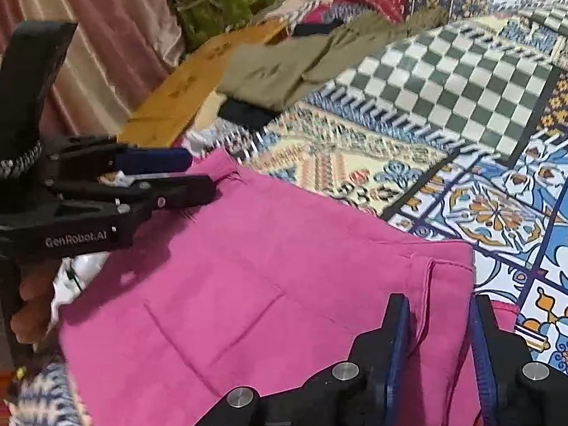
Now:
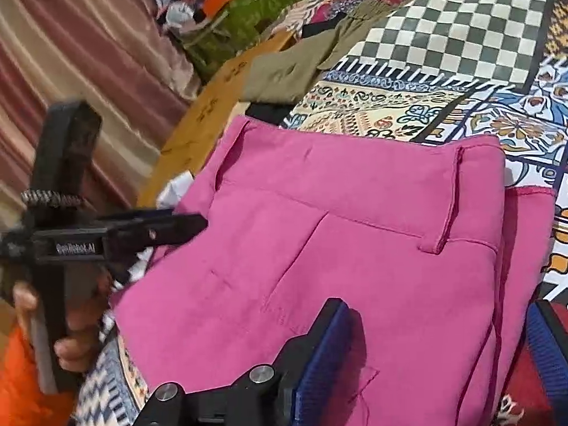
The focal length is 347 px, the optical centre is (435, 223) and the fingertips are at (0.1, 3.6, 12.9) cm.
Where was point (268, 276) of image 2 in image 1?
[212, 348]
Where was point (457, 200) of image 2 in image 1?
[426, 324]
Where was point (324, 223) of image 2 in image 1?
[278, 305]
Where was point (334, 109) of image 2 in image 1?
[310, 138]
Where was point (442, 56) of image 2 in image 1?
[433, 106]
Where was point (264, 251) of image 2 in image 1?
[211, 319]
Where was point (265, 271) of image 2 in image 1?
[209, 342]
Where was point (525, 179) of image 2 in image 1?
[495, 280]
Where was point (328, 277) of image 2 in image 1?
[273, 364]
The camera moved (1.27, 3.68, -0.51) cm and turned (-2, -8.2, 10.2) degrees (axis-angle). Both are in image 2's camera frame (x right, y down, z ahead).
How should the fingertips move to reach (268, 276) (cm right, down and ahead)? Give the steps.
Match in image 1: (212, 348)
Lens distortion: too large to triangulate
Depth by eye ≈ 13.8 cm
Right of the camera ≈ -7.3 cm
Down from the camera ≈ 2.3 cm
Offset = (right, down, depth) - fingertips = (-7.3, 2.3, 13.8) - (0.1, 3.6, 12.9) = (-7.4, -1.3, 0.9) cm
Would closing now pinch that exact spot? no
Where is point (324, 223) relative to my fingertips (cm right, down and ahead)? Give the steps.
Match in image 1: (278, 305)
Lens distortion: too large to triangulate
Depth by eye ≈ 14.9 cm
Right of the camera ≈ -5.0 cm
Down from the camera ≈ 0.0 cm
Offset = (right, down, depth) - fingertips = (-5.0, 0.0, 14.9) - (0.1, 3.6, 12.9) = (-5.1, -3.6, 2.0) cm
Would closing now pinch that exact spot? no
